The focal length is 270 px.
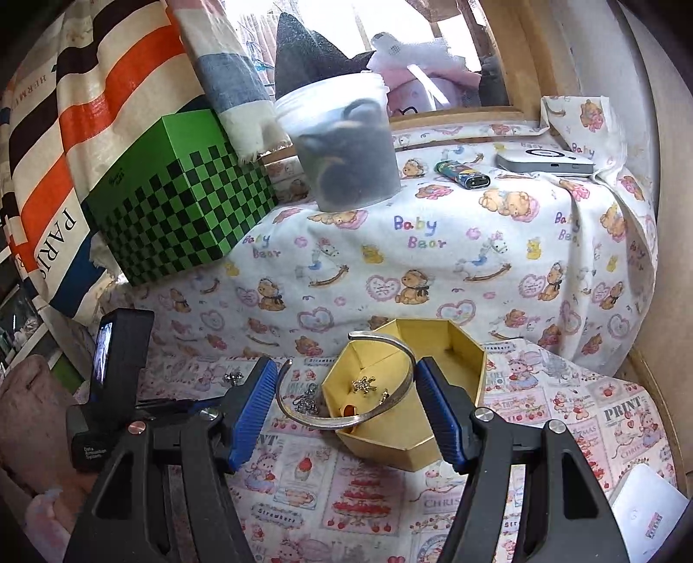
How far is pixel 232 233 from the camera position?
21.3 centimetres

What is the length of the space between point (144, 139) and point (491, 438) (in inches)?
10.62

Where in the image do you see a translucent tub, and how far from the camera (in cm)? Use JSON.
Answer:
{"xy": [346, 147], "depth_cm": 17.1}

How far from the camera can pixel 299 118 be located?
160 millimetres

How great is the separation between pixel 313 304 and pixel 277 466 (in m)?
0.146

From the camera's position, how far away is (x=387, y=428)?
183 millimetres

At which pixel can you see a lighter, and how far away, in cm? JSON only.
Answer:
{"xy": [463, 173], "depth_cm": 18.0}

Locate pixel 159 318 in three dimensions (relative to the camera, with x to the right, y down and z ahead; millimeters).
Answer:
(-257, 36, 298)

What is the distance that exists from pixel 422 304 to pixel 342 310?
7.0 cm

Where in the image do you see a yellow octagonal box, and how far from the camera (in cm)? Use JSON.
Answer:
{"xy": [401, 428], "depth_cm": 17.9}

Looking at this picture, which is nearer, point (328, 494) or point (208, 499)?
point (208, 499)

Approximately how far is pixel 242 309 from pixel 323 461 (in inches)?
6.60

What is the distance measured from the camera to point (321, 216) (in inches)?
7.77

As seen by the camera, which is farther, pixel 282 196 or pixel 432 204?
pixel 282 196

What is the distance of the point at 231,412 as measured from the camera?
76mm

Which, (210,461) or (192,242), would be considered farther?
(192,242)

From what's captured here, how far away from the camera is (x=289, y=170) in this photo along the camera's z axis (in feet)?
0.904

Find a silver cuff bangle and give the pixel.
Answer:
(312, 418)

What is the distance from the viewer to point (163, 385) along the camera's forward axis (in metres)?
0.288

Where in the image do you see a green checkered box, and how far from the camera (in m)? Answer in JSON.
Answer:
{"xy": [173, 195], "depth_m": 0.167}

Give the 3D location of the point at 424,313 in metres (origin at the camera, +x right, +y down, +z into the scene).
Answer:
(0.068, 0.019, 0.225)

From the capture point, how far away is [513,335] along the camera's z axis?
0.222m
